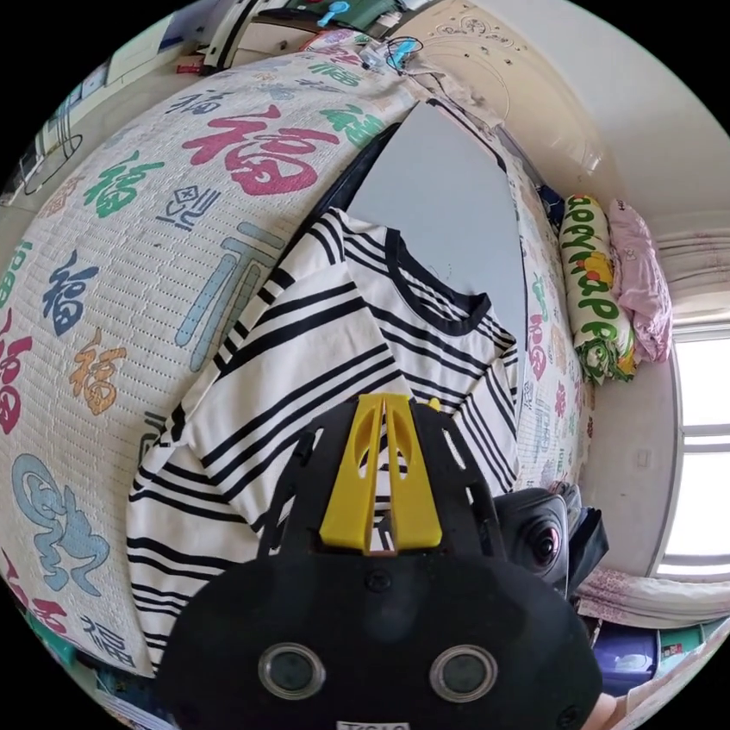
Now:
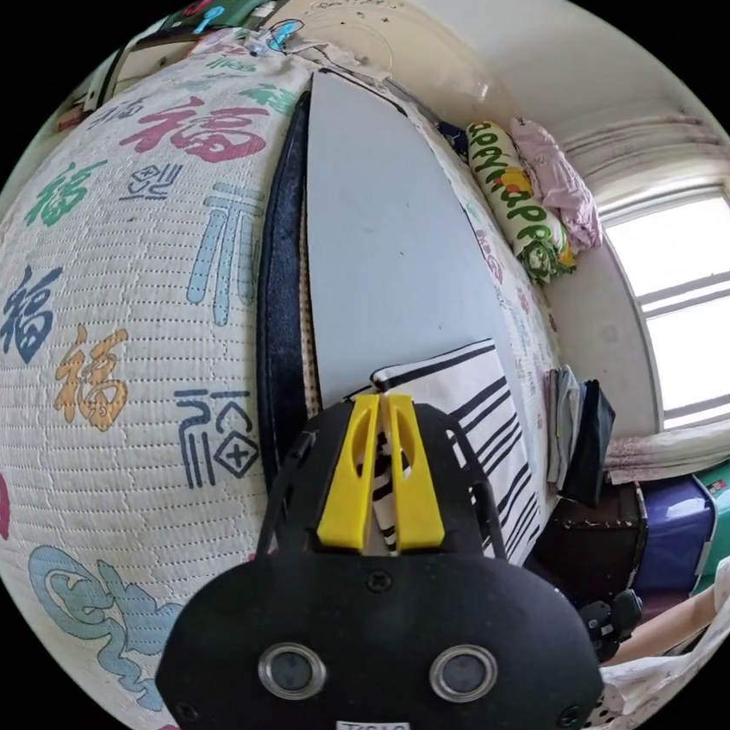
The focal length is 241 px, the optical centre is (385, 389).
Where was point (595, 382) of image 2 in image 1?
[599, 511]
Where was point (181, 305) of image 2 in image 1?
[168, 344]
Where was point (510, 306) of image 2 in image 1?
[539, 406]
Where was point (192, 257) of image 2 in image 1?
[191, 300]
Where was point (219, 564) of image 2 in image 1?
[140, 533]
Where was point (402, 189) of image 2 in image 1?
[451, 257]
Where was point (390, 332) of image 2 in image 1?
hidden
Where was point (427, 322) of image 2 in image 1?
hidden
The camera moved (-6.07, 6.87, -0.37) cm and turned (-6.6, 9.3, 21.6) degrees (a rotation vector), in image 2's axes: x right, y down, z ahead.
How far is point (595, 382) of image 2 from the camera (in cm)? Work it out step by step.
Same point in image 1: (599, 511)
Lens distortion: too large to triangulate
Estimated depth ≈ 51.1 cm
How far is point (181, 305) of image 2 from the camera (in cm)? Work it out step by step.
Same point in image 1: (168, 344)
Lens distortion: too large to triangulate
Estimated depth ≈ 11.0 cm
